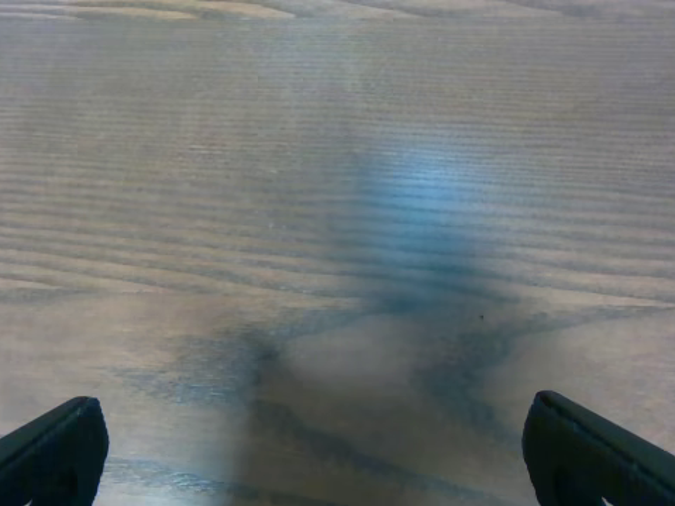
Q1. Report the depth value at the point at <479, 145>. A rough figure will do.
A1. 24 centimeters

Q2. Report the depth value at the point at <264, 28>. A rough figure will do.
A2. 27 centimeters

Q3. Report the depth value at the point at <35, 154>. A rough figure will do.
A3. 23 centimeters

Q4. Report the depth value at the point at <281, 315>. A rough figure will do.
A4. 20 centimeters

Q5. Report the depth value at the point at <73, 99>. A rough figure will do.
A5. 25 centimeters

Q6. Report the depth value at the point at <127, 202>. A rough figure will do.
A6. 22 centimeters

